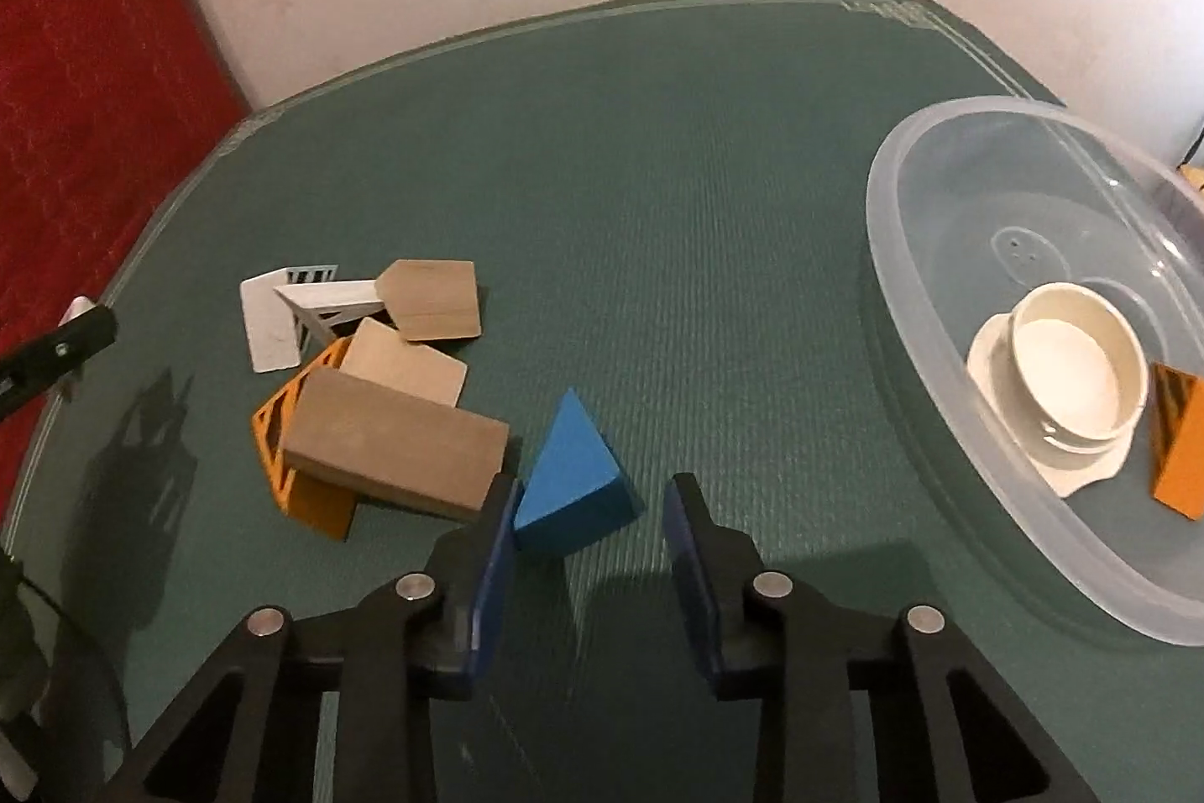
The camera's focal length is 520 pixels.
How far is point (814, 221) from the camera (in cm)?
18.0
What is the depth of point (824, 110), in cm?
22.7
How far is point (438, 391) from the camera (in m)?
0.161
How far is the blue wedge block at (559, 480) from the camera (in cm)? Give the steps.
Real size ≈ 2.4 cm
Edges: (517, 506), (611, 450)
Size in the image = √((611 − 517)² + (506 − 450)²) = 109 px
Distance from the camera = focal length × real size ÷ size in the image = 520 × 2.4 ÷ 109 = 11.4 cm
